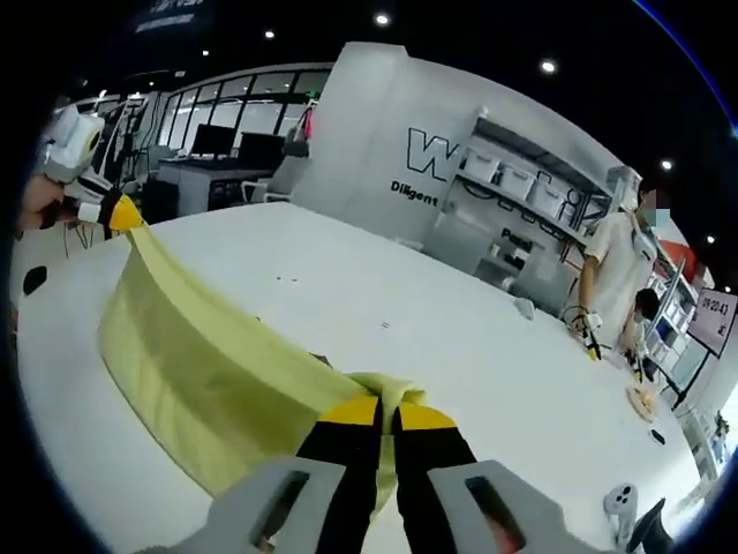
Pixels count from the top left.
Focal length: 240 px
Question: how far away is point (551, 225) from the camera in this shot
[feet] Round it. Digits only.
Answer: 7

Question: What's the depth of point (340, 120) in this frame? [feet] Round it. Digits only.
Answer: 7

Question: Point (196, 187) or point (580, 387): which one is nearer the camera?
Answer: point (580, 387)

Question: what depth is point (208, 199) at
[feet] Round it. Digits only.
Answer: 5

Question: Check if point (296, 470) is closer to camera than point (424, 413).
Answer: yes

